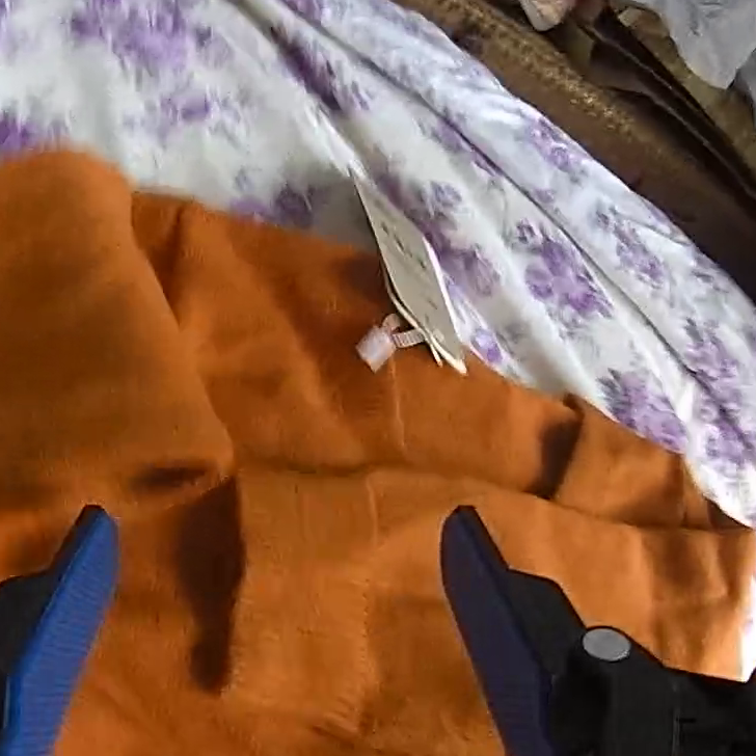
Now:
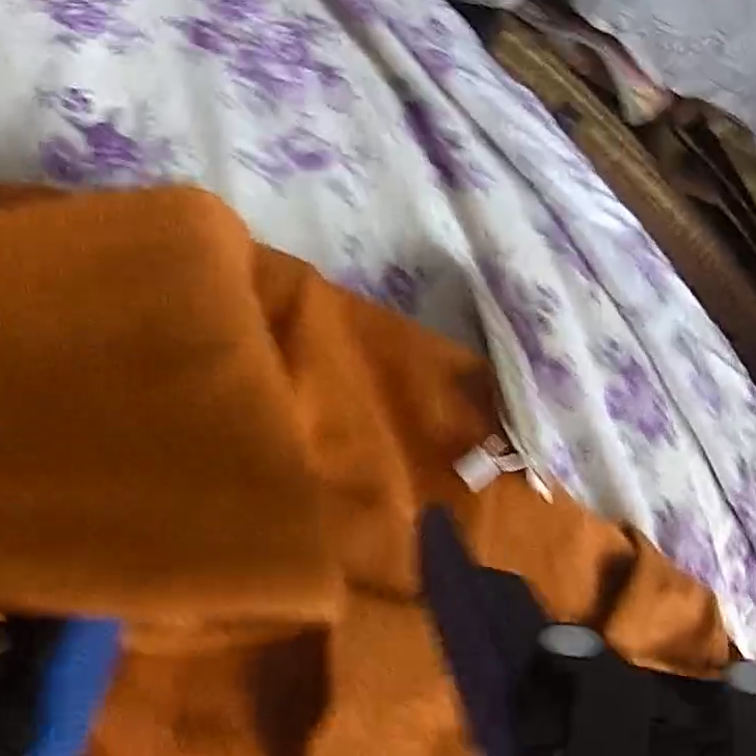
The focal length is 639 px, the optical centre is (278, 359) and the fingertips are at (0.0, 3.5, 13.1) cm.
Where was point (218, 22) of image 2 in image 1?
[97, 11]
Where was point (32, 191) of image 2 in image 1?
out of view
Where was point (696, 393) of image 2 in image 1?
[627, 264]
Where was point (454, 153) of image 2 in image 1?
[332, 80]
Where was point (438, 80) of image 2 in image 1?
[311, 20]
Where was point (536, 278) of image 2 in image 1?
[432, 179]
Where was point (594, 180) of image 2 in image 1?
[485, 82]
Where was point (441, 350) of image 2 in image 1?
[327, 250]
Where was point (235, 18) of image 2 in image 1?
[112, 4]
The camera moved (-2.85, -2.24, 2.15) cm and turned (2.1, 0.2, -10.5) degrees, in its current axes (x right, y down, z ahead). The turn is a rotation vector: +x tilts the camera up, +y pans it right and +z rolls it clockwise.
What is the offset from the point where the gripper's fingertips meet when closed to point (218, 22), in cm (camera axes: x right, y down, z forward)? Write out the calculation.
In image 1: (97, 11)
Lens distortion: too large to triangulate
Depth by eye ~ 22.4 cm
Right of the camera ~ -2.3 cm
Down from the camera ~ -13.2 cm
Offset = (right, down, depth) - fingertips = (-2.3, -13.2, 22.4) - (0.0, 3.5, 13.1) = (-2.3, -16.7, 9.3) cm
Between the fingers? no
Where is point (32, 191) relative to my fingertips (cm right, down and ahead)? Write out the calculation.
In image 1: out of view, so can't triangulate
Depth by eye ~ 14.5 cm
Right of the camera ~ -6.0 cm
Down from the camera ~ -4.1 cm
Offset = (right, down, depth) - fingertips = (-6.0, -4.1, 14.5) - (0.0, 3.5, 13.1) = (-6.0, -7.6, 1.4) cm
Between the fingers? no
